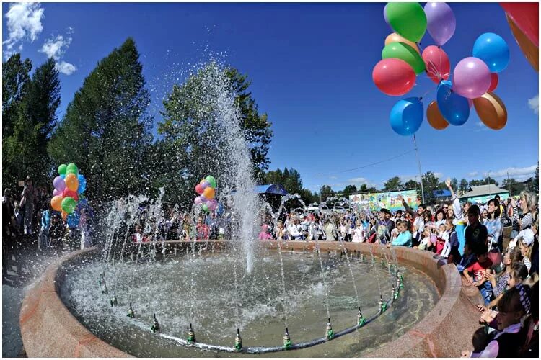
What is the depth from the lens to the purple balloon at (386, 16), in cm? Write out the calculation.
Edge pixels: (387, 3), (389, 26)
Real size across the line of sight ~ 33.1 cm
Apparent size = sqrt((389 - 387)**2 + (26 - 3)**2) = 23 px
Focal length ~ 330 px
Depth = focal length * real size / apparent size = 330 * 33.1 / 23 = 474.9 cm
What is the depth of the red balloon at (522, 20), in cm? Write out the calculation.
Edge pixels: (537, 2), (537, 47)
Real size across the line of sight ~ 31.4 cm
Apparent size = 47 - 2 = 45 px
Depth = focal length * real size / apparent size = 330 * 31.4 / 45 = 230.3 cm
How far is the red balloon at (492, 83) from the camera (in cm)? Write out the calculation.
Edge pixels: (495, 72), (491, 92)
Real size across the line of sight ~ 27.0 cm
Apparent size = sqrt((495 - 491)**2 + (92 - 72)**2) = 20 px
Depth = focal length * real size / apparent size = 330 * 27.0 / 20 = 445.5 cm
